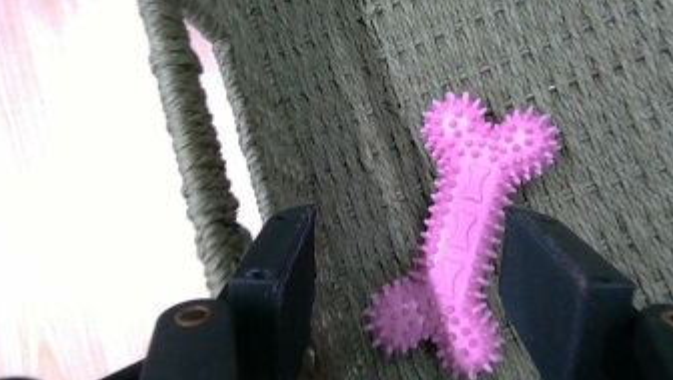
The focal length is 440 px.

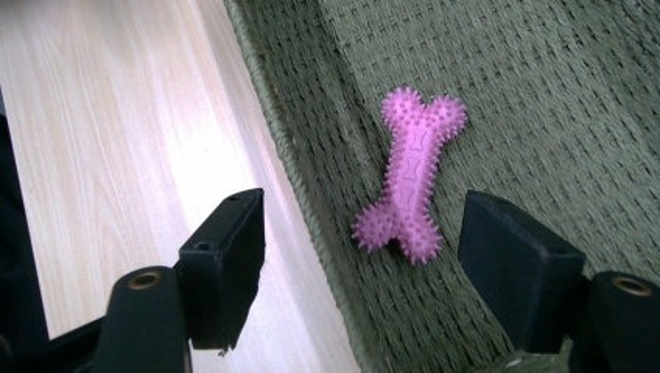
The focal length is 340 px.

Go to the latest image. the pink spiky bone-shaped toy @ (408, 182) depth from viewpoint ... 22.1 centimeters
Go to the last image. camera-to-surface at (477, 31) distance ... 26.3 centimeters
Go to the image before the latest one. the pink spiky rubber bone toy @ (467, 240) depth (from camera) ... 17.5 centimeters
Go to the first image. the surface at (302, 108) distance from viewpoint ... 23.0 centimeters
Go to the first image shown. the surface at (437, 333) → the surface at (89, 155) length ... 22.3 centimeters
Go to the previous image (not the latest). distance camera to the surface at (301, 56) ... 23.5 centimeters
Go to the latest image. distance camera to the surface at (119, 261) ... 27.4 centimeters
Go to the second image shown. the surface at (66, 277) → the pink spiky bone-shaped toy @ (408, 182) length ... 28.6 centimeters
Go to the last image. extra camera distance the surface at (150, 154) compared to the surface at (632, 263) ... 7.0 centimeters
